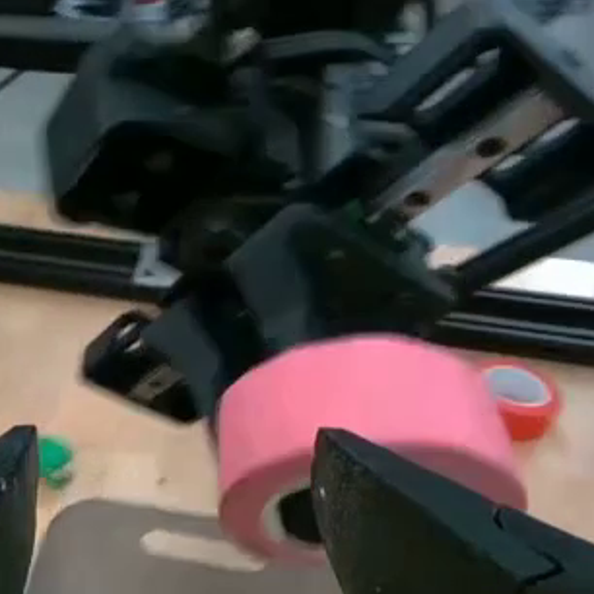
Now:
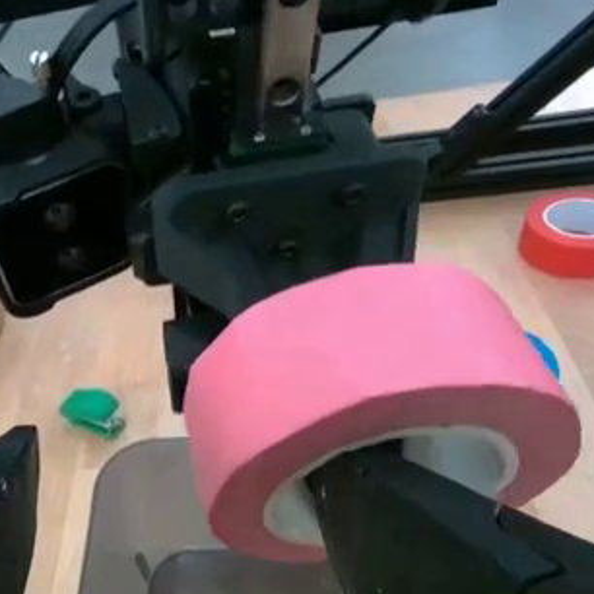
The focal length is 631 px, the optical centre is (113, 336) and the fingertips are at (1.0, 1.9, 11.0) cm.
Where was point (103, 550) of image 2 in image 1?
out of view
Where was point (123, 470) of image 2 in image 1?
[66, 525]
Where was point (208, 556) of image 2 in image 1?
out of view
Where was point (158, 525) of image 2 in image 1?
[88, 583]
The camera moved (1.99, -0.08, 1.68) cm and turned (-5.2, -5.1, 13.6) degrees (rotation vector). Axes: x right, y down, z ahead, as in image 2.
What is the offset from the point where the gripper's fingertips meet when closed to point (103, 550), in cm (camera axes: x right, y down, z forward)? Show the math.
In image 1: out of view, so can't triangulate
Depth ≈ 28.2 cm
Right of the camera = (x − centre x) × depth ÷ focal length = (103 − 113) × 28.2 ÷ 631 = -0.4 cm
Down from the camera = (y − centre y) × depth ÷ focal length = (550 − 336) × 28.2 ÷ 631 = 9.6 cm
From the fingertips = (right, down, depth) − fingertips = (-0.4, 9.6, 28.2) − (1.0, 1.9, 11.0) = (-1.4, 7.7, 17.2) cm
Is that point where the fingertips would close? no
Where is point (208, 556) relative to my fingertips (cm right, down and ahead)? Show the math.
In image 1: out of view, so can't triangulate
Depth ≈ 31.2 cm
Right of the camera = (x − centre x) × depth ÷ focal length = (208 − 113) × 31.2 ÷ 631 = 4.7 cm
Down from the camera = (y − centre y) × depth ÷ focal length = (556 − 336) × 31.2 ÷ 631 = 10.9 cm
From the fingertips = (right, down, depth) − fingertips = (4.7, 10.9, 31.2) − (1.0, 1.9, 11.0) = (3.7, 9.0, 20.2) cm
Is that point where the fingertips would close? no
